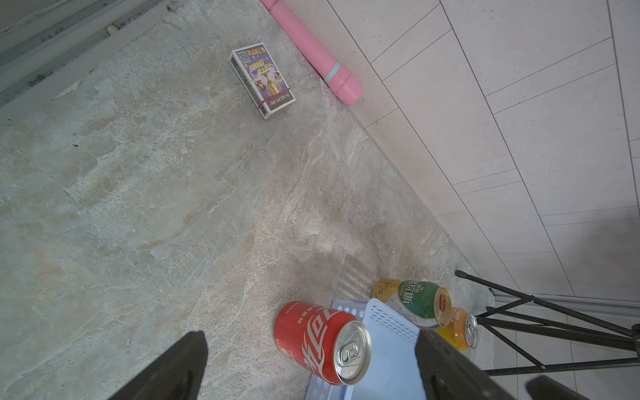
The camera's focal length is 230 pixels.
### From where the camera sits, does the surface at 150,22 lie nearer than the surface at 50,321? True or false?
False

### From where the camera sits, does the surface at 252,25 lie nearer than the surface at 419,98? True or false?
True

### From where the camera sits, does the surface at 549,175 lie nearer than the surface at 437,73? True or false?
False

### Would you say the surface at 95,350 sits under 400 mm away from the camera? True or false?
True

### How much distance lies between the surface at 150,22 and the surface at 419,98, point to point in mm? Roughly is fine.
~413 mm

